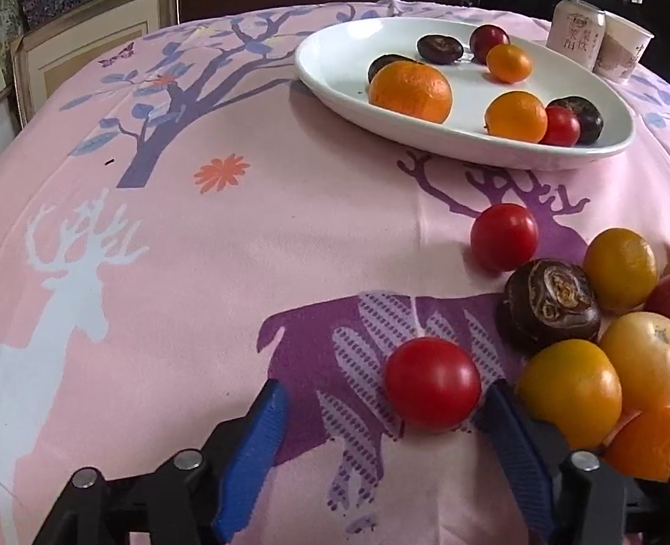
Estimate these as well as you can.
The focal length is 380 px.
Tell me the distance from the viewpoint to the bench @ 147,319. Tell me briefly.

The bench @ 147,319 has a depth from the camera of 14.4 centimeters.

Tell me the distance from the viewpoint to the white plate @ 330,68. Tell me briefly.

The white plate @ 330,68 has a depth from the camera of 25.4 centimeters.

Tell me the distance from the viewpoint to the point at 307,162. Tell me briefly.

The point at 307,162 has a depth from the camera of 19.9 centimeters.

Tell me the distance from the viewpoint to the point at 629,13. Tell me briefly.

The point at 629,13 has a depth from the camera of 71.2 centimeters.

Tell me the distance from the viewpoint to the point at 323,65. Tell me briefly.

The point at 323,65 has a depth from the camera of 24.8 centimeters.

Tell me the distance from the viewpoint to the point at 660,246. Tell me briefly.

The point at 660,246 has a depth from the camera of 15.8 centimeters.

